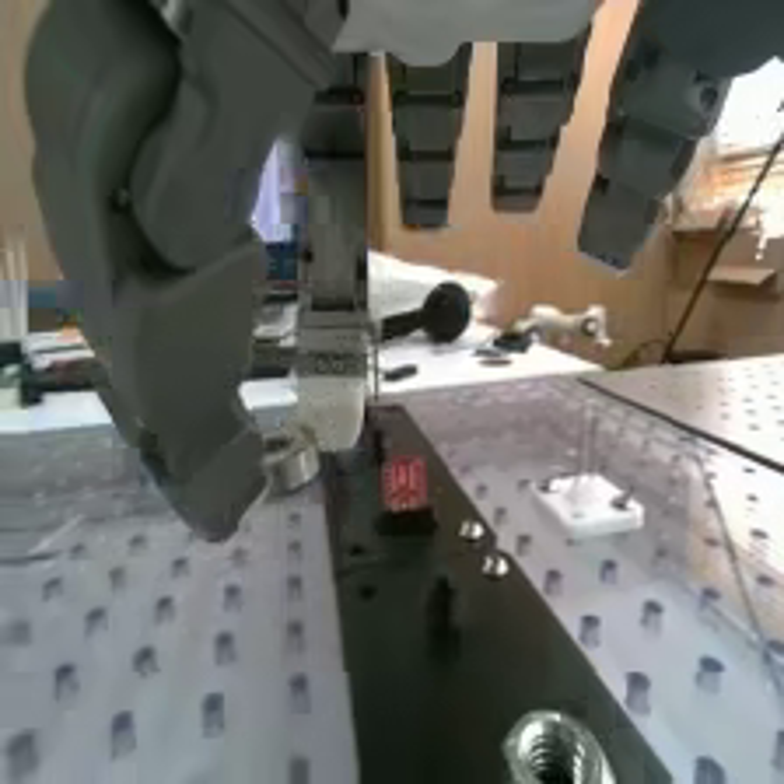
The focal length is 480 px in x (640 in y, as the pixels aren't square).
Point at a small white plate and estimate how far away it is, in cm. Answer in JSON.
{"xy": [589, 505], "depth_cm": 21.9}
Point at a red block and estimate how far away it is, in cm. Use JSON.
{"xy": [407, 484], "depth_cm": 21.3}
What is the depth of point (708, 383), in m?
0.43
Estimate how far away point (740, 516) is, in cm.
22.1
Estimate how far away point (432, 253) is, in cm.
259.4
